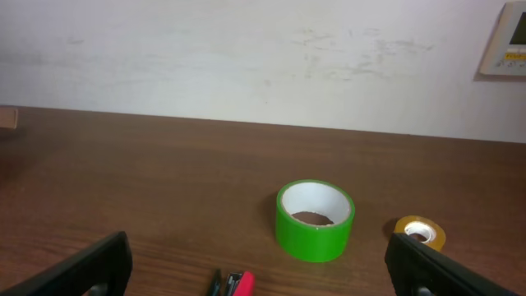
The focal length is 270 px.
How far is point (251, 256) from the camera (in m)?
0.30
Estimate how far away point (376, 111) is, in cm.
59.1
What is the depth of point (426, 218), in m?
0.36
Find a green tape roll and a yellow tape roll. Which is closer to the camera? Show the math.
Green tape roll: at (315, 242), depth: about 28.1 cm
Yellow tape roll: at (413, 224), depth: about 32.4 cm
Depths: 28.1 < 32.4
Closer: green tape roll
